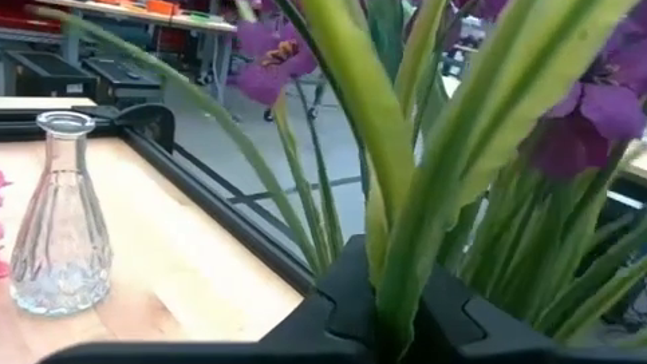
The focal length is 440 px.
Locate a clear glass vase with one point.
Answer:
(62, 221)

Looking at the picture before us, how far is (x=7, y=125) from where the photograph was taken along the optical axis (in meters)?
0.565

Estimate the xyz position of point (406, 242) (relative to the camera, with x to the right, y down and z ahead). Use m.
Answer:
(0.014, 0.010, 0.073)

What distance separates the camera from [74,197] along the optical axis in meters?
0.315

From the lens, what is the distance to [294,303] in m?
0.401

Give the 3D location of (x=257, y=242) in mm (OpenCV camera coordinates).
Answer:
(-68, 63, 455)

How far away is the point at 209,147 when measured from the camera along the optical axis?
292.4 centimetres

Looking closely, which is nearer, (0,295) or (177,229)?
(0,295)

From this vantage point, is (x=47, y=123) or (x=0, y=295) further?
(x=0, y=295)

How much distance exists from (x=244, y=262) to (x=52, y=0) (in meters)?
2.653

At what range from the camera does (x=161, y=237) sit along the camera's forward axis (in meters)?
0.446

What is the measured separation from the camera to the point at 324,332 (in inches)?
2.38

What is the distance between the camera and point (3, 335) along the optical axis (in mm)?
301

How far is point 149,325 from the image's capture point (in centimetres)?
33.8

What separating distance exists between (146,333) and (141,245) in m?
0.118

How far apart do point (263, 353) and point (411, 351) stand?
5.0 centimetres

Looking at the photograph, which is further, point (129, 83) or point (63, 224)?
point (129, 83)

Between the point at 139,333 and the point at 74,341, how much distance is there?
0.042 metres
